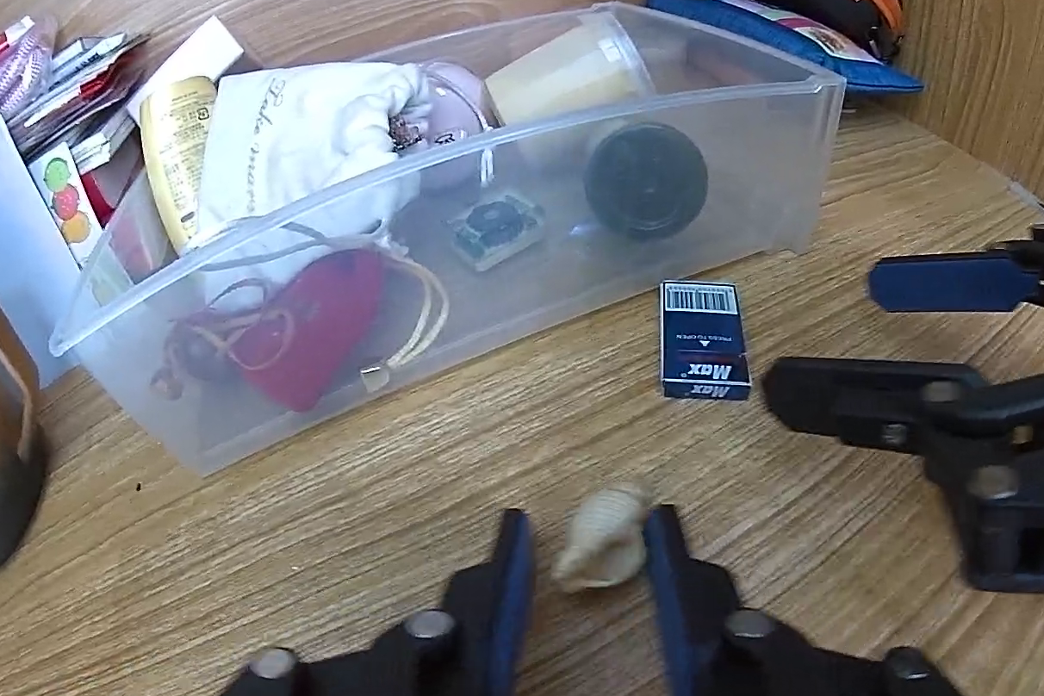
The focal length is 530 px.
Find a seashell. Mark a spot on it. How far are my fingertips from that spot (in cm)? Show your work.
Where the fingertips would meet: pixel (591, 529), depth ~ 13.1 cm
Seashell: pixel (602, 537), depth ~ 11.7 cm
Forward = object depth - fingertip depth = 11.7 - 13.1 = -1.4 cm
Right of the fingertips ~ 0.2 cm
Down from the fingertips ~ -0.2 cm
Straight-line distance = sqrt(forward**2 + right**2 + down**2) = sqrt((-1.4)**2 + 0.2**2 + (-0.2)**2) = 1.4 cm
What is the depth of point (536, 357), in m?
0.17
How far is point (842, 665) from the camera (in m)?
0.07
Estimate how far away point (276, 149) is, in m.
0.16
